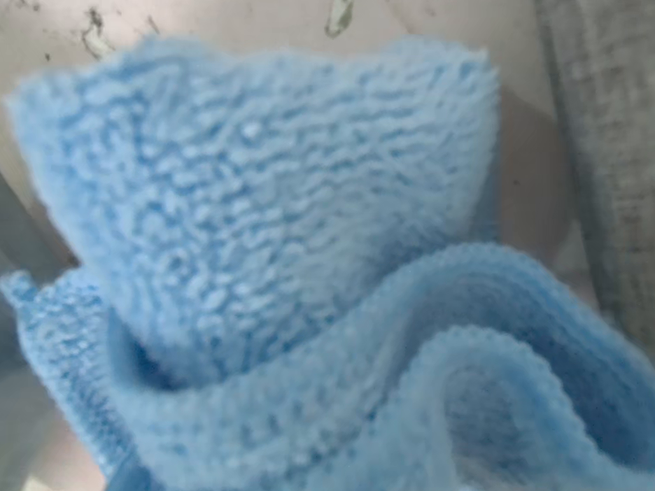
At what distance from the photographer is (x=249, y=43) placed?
0.360 ft

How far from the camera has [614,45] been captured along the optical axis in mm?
70

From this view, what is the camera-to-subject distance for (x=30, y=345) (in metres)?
0.09

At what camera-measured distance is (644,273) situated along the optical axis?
0.249 feet

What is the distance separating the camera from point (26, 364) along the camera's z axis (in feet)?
0.33

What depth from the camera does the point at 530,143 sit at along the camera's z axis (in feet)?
0.31

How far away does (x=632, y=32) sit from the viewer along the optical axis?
0.07m

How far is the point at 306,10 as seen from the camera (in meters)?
0.10

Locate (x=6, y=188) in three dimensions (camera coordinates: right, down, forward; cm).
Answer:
(-8.3, -1.4, 12.7)

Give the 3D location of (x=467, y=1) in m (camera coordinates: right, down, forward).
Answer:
(0.028, -0.044, 0.091)

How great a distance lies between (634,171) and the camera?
73 millimetres
